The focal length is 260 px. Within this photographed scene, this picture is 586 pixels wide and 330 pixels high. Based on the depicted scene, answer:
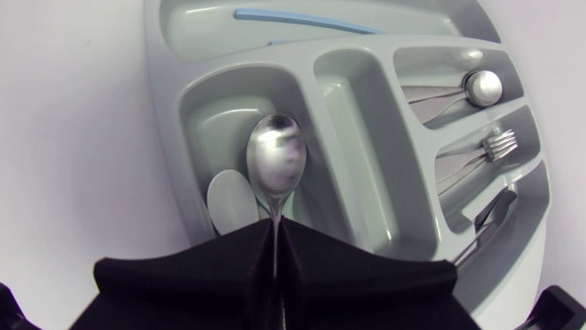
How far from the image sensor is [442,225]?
122 millimetres

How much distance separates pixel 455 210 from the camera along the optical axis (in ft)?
0.527

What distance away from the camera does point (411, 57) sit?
153 millimetres

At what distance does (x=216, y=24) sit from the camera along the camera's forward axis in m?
0.149

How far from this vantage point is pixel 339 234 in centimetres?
11.7

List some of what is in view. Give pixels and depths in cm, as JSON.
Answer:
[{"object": "spoon", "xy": [274, 161], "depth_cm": 11.4}, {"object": "drawer organizer", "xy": [216, 119], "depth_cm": 13.5}]

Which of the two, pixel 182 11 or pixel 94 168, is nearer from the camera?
pixel 94 168

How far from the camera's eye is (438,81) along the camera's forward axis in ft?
0.682

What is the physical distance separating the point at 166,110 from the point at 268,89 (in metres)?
0.054

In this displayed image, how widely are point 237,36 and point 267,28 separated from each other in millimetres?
23

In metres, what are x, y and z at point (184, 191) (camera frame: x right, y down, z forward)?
(-0.044, 0.011, 0.098)

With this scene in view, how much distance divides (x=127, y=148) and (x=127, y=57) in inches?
2.41

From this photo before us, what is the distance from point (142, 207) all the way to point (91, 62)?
0.338 feet

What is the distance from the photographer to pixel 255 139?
4.53 inches

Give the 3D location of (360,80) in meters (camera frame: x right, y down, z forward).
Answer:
(0.041, -0.050, 0.142)

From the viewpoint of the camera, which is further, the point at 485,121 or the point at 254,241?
the point at 485,121

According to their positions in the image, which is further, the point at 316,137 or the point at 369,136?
the point at 369,136

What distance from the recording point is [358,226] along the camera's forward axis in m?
0.111
